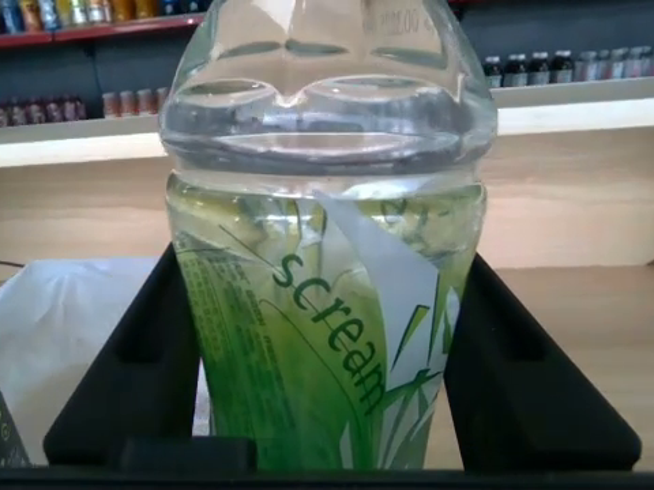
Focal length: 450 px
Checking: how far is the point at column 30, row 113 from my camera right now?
About 1.404 m.
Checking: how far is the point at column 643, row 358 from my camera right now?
About 0.337 m.
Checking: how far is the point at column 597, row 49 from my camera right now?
About 1.657 m.
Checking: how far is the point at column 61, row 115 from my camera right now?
About 1.454 m.
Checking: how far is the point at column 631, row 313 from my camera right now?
About 0.388 m.
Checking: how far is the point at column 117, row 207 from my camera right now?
About 0.445 m.
